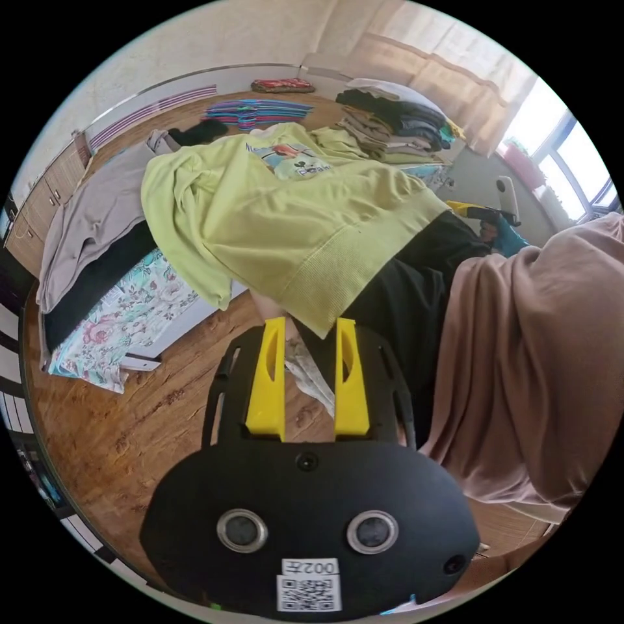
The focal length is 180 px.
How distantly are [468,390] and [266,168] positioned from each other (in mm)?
470

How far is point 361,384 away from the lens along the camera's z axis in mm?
75

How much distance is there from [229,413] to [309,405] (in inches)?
28.54

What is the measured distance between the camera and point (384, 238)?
20.2 cm

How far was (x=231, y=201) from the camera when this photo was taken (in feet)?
0.797

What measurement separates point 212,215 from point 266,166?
189 mm

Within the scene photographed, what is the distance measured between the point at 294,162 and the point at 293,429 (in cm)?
86.9

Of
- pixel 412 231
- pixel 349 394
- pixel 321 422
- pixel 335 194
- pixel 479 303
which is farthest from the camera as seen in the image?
pixel 321 422

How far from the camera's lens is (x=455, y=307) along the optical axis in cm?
17.2

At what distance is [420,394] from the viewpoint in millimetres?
150

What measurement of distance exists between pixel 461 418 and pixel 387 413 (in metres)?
0.148

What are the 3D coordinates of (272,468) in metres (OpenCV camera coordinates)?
(-0.013, 0.046, 0.043)

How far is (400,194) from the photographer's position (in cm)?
27.3

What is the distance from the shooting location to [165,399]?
0.580 m

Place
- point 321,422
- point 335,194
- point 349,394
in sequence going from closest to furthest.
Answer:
point 349,394 < point 335,194 < point 321,422

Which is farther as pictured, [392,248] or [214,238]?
[214,238]

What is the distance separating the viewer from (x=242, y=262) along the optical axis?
0.213 meters

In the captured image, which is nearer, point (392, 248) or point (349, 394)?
point (349, 394)

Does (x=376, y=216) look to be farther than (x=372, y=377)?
Yes

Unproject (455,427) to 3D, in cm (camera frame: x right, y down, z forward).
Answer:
(14.1, 11.0, 13.0)

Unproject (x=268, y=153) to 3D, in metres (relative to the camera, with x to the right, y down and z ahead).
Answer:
(-0.105, -0.370, 0.311)

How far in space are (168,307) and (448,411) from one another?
60.0 cm

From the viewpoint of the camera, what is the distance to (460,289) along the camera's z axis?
0.592 ft
